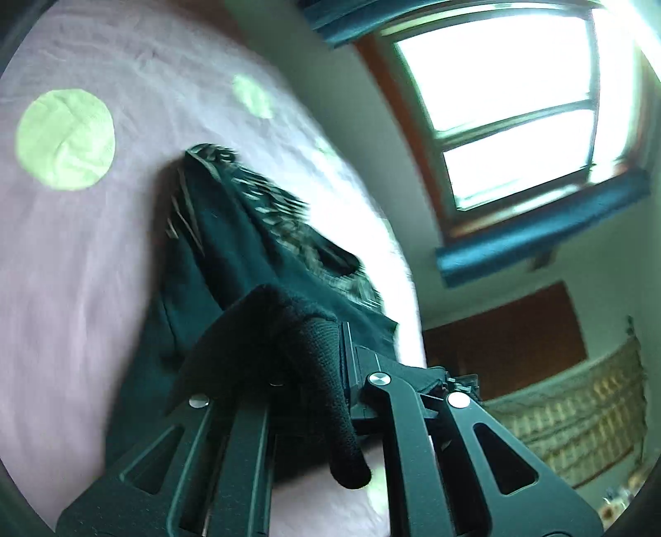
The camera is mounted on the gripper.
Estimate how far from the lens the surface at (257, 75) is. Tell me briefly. The camera is 36.9 centimeters from the surface at (257, 75).
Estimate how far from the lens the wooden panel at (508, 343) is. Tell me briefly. The camera is 166.6 centimeters from the wooden panel at (508, 343).
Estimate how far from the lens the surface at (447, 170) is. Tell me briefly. The camera is 92.0 centimeters from the surface at (447, 170).
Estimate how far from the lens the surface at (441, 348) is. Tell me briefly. The camera is 200.7 centimeters from the surface at (441, 348).
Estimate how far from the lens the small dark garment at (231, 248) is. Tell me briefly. The camera is 20.7 centimeters from the small dark garment at (231, 248).
